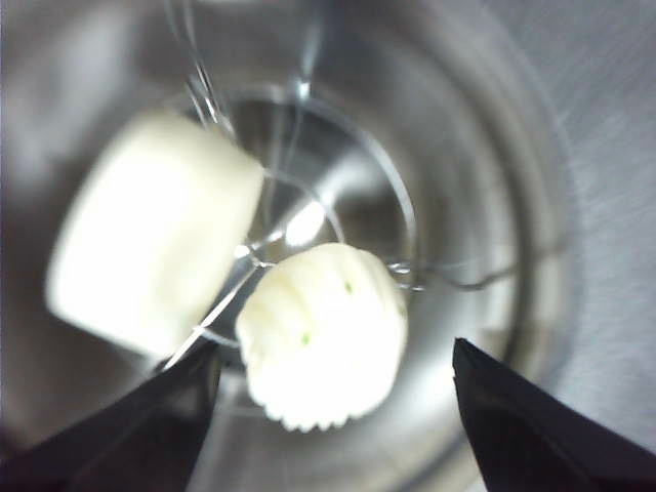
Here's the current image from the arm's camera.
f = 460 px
Would a right-to-left scan of this photo reach the ridged bun at x=322, y=333 before the smooth bun at x=154, y=230? yes
From the camera's view, the smooth bun at x=154, y=230 is not on which side of the ridged bun at x=322, y=333: left or right? right
Printing this photo line by line beginning at the top, would the smooth bun at x=154, y=230 start printing earlier than the ridged bun at x=322, y=333? yes
With y measured upward from the image's bottom edge, which of the ridged bun at x=322, y=333 or the smooth bun at x=154, y=230 comes first when sorting by y descending? the smooth bun
